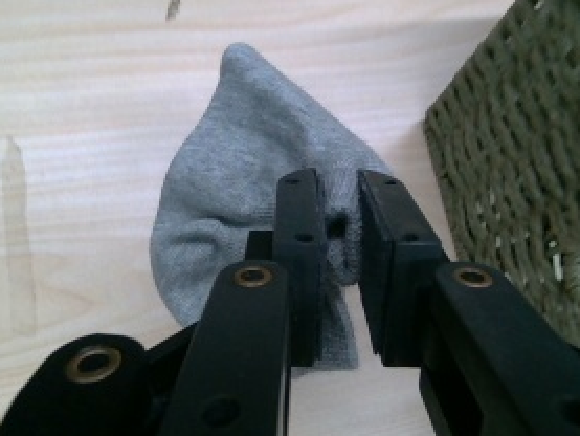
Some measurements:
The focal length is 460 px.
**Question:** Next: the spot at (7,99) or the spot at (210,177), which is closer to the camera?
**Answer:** The spot at (210,177).

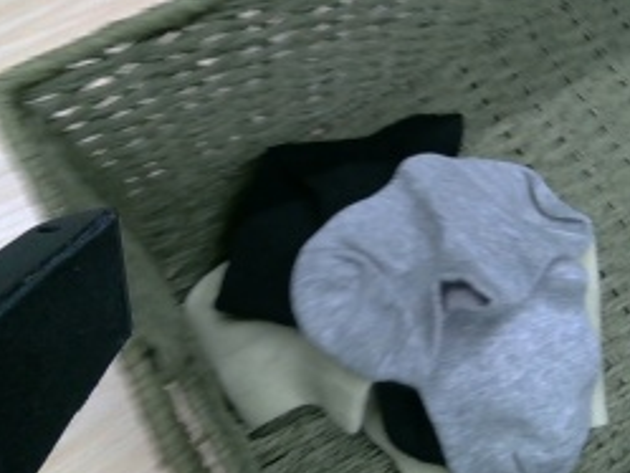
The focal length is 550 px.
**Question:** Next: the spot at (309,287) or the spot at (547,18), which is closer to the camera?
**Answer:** The spot at (309,287).

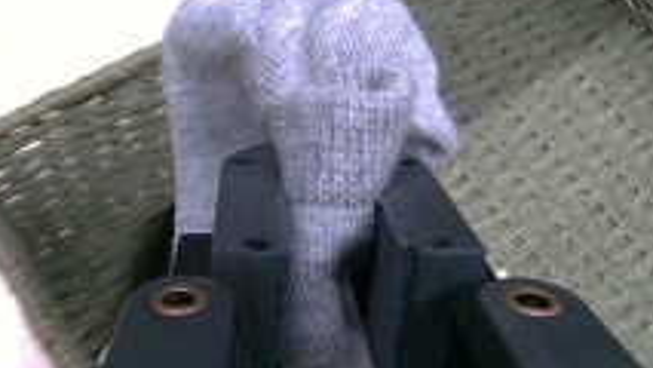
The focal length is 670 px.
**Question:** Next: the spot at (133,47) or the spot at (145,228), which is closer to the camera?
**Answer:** The spot at (145,228).

